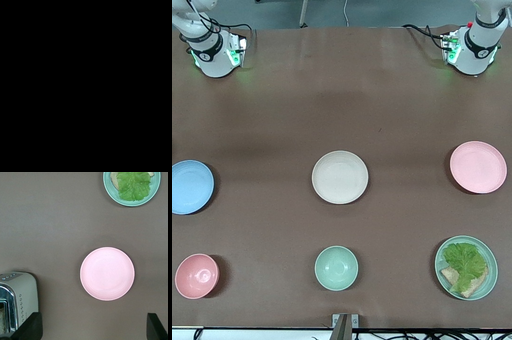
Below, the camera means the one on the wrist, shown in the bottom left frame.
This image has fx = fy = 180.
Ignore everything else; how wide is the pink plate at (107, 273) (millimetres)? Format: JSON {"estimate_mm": 201}
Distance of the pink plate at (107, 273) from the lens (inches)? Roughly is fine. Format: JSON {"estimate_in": 26}
